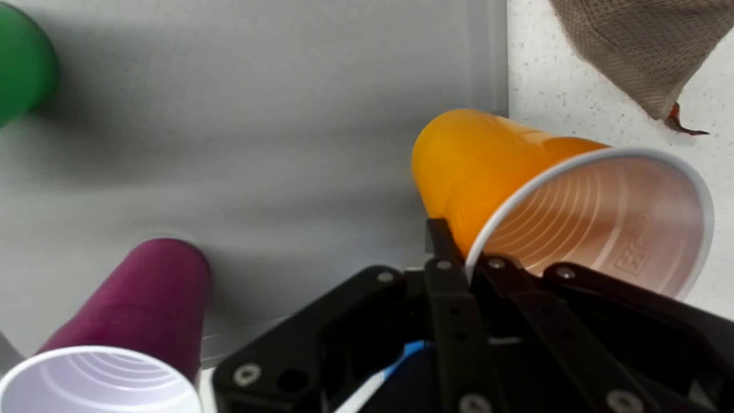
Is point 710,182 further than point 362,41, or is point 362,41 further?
point 710,182

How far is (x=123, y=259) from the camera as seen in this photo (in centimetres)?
28.9

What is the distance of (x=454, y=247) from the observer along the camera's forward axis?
140 millimetres

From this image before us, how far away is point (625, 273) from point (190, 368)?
8.31 inches

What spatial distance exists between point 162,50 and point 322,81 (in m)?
0.096

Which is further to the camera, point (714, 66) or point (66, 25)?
point (714, 66)

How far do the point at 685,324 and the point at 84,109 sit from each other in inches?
12.05

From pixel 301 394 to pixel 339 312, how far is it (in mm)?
27

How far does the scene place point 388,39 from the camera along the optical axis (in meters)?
0.267

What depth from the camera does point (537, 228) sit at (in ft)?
0.683

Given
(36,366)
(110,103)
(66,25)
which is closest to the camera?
(36,366)

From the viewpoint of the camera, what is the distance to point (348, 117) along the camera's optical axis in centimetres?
28.5

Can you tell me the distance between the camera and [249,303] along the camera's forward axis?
340mm

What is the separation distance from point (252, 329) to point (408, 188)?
6.93 inches

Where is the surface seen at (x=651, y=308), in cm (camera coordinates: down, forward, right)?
(2.6, 10.3, 6.9)

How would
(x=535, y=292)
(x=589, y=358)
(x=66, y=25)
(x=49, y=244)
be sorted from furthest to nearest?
(x=49, y=244)
(x=66, y=25)
(x=535, y=292)
(x=589, y=358)

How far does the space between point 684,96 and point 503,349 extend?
1.085ft

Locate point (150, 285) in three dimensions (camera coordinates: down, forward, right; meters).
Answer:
(0.049, 0.245, -0.129)

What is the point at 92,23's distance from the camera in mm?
236

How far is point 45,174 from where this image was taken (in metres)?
0.269

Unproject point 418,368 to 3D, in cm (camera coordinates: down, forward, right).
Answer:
(3.5, 8.7, 1.0)

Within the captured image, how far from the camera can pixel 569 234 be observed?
0.197 meters
